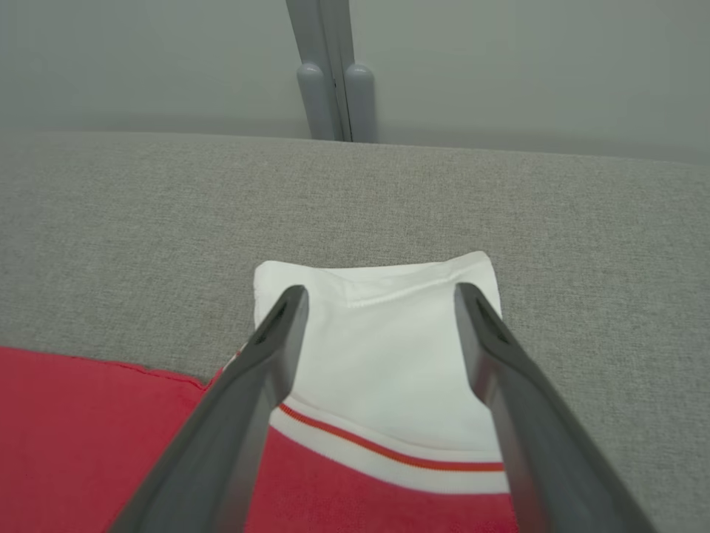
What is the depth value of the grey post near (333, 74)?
49.5 cm, roughly.
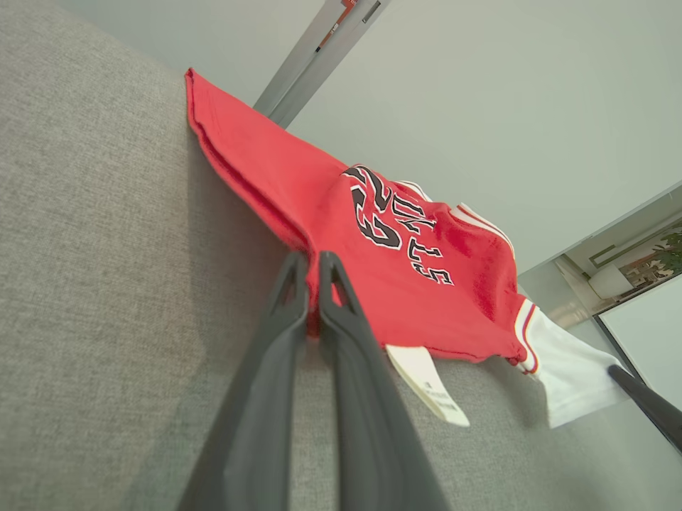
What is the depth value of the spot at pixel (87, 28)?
21.0 cm, roughly.
